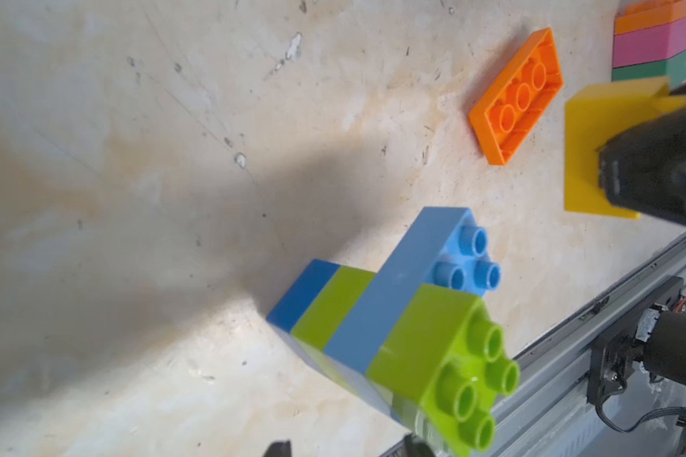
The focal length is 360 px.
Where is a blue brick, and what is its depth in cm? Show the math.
Position in the image: (317, 274)
Edges: (276, 326), (325, 262)
Apparent span = √((325 - 276)² + (326 - 262)²) = 81 px
Physical span ≈ 2.9 cm
Depth = focal length · physical span / apparent span = 360 · 2.9 / 81 = 12.9 cm
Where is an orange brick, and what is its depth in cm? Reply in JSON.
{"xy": [506, 113], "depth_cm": 18.5}
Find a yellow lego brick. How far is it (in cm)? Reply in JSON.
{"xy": [606, 108], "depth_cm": 9.1}
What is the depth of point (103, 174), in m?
0.104
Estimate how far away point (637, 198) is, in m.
0.091
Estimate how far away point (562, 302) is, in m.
0.280
